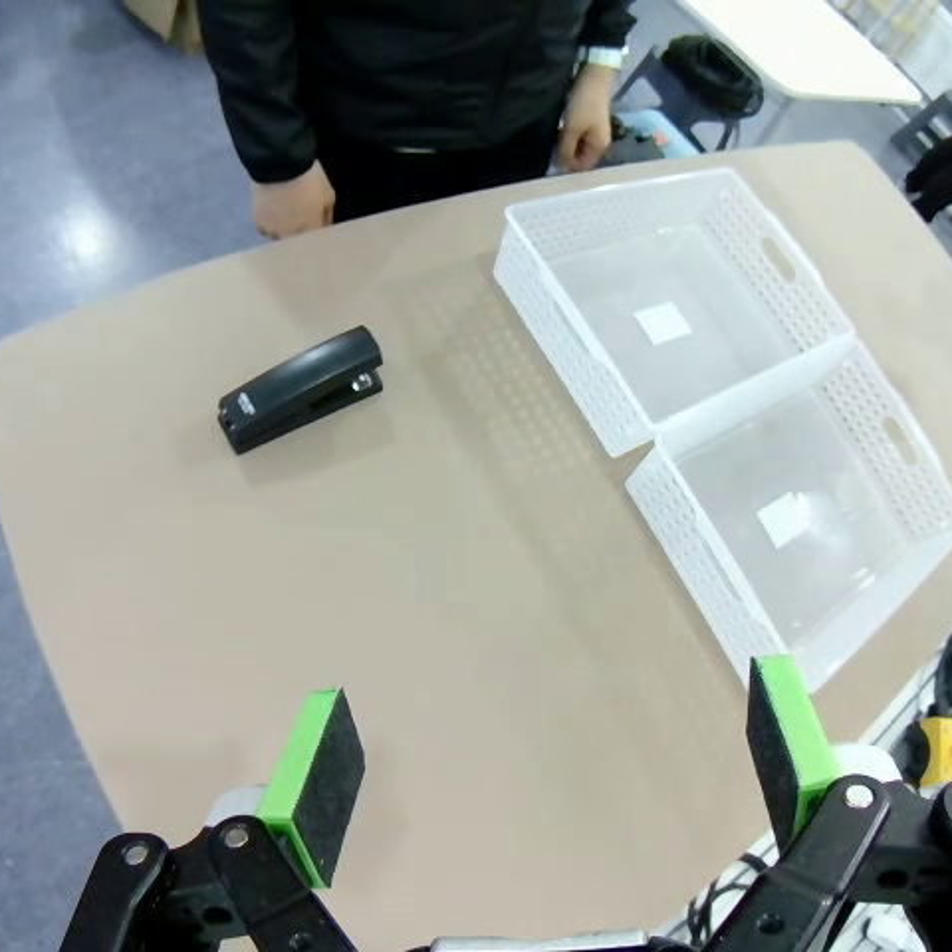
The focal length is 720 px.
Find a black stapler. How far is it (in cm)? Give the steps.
Position in the image: (330, 375)
Edge pixels: (220, 425), (380, 354)
Size in pixels = sqrt((380 - 220)^2 + (425 - 354)^2) = 175 px
Actual size ≈ 11.7 cm
Depth = focal length * actual size / size in pixels = 720 * 11.7 / 175 = 48.1 cm
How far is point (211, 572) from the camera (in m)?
0.44
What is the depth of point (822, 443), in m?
0.64
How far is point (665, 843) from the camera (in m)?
0.46
